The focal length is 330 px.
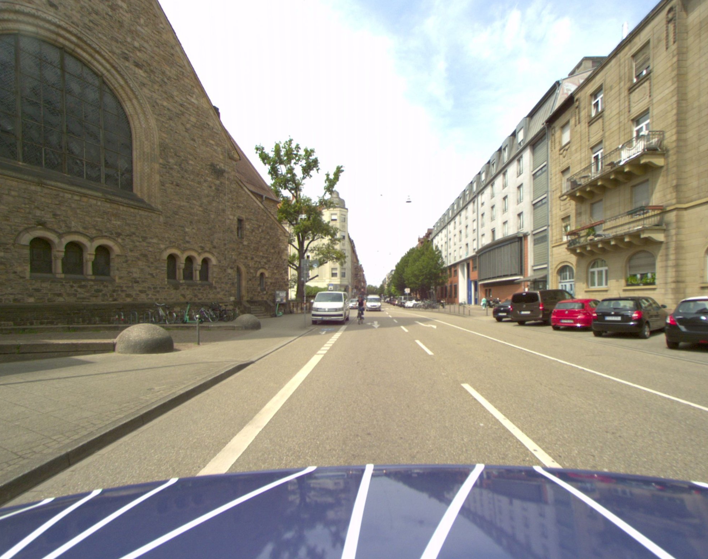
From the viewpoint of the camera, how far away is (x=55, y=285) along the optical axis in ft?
45.3

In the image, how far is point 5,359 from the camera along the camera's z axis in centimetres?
701

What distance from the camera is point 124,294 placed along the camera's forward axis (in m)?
16.0

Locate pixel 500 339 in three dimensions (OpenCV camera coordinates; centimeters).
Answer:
(590, 243, 1259)

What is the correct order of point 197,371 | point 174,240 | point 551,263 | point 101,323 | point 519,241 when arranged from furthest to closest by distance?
point 519,241
point 551,263
point 174,240
point 101,323
point 197,371

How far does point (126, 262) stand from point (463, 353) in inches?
623

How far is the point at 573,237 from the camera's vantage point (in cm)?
2315

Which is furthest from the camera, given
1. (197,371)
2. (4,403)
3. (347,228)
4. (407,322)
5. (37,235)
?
(347,228)

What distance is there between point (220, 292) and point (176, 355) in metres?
12.1

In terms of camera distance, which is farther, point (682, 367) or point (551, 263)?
point (551, 263)

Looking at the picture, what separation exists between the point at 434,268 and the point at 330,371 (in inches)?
1975

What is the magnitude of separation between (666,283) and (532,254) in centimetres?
1477

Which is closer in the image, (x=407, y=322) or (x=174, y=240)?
(x=174, y=240)

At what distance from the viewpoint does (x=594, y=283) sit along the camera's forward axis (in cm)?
2081

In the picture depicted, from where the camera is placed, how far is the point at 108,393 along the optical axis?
5566 millimetres

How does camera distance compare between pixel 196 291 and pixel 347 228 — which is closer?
pixel 196 291

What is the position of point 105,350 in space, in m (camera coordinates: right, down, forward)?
(-6.00, 1.75, 8.16)

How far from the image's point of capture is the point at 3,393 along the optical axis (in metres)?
5.48

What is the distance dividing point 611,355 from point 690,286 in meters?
9.62

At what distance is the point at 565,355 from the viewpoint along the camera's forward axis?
9.11m

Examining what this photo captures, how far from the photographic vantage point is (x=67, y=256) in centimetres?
1459

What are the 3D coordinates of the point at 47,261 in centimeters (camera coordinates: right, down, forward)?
(-1233, -68, 1395)

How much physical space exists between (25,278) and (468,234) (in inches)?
1902
